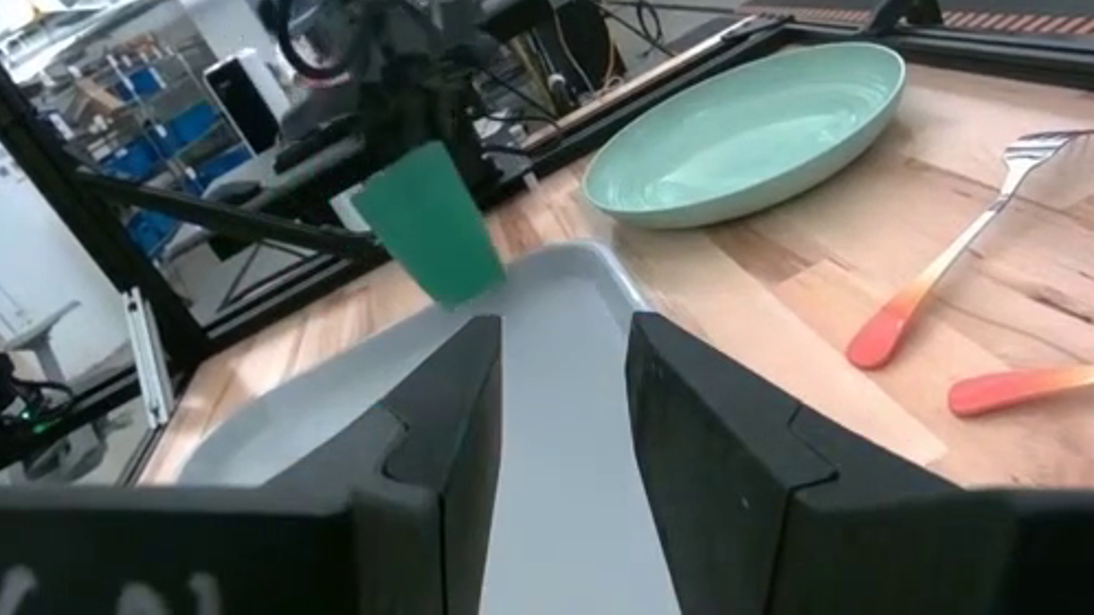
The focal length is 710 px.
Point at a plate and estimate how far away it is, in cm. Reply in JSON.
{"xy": [756, 135], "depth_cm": 62.2}
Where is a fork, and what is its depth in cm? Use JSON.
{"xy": [873, 348], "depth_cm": 32.8}
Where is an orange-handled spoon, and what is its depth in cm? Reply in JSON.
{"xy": [985, 394], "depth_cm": 27.8}
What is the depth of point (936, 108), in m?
0.498
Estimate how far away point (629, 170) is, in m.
0.656
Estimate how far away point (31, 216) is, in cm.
424.0
